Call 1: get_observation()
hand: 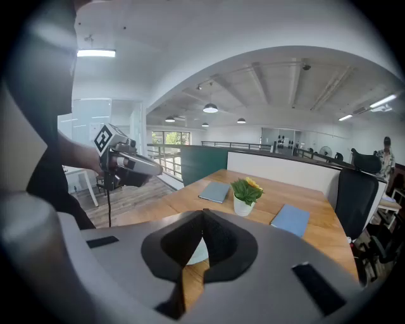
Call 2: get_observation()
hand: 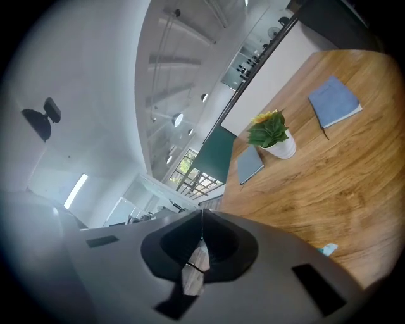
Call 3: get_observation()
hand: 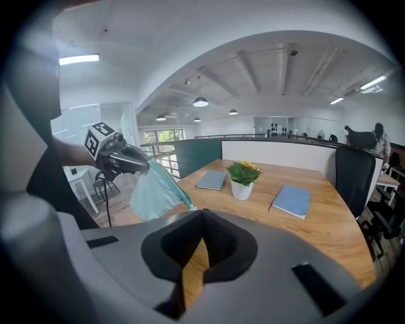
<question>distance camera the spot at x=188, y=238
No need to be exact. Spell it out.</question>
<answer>eight centimetres</answer>
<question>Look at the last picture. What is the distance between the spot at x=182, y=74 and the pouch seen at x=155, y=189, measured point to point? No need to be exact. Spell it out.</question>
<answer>one hundred ninety-eight centimetres</answer>
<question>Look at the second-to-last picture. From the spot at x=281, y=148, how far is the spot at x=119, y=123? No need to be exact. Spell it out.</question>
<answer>two hundred fifty centimetres</answer>
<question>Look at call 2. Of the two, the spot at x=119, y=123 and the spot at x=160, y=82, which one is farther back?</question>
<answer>the spot at x=160, y=82</answer>
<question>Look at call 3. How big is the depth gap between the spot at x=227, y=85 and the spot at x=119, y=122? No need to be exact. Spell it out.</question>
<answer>sixty-seven centimetres</answer>
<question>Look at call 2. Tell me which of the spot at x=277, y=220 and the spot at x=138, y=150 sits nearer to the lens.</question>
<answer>the spot at x=277, y=220</answer>
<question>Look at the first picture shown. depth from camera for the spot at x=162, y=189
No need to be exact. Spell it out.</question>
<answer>one hundred ninety-seven centimetres</answer>
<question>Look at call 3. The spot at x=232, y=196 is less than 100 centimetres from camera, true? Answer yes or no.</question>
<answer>yes</answer>
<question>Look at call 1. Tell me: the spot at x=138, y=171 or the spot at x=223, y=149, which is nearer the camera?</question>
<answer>the spot at x=138, y=171</answer>
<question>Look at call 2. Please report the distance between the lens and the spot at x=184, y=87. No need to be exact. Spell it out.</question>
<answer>three hundred sixty-seven centimetres</answer>
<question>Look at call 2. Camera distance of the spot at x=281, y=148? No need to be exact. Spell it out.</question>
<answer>twenty-four centimetres</answer>
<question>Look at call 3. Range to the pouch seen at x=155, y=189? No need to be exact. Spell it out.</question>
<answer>twenty-three centimetres</answer>
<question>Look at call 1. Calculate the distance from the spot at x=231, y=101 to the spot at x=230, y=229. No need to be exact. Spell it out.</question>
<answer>five hundred ten centimetres</answer>
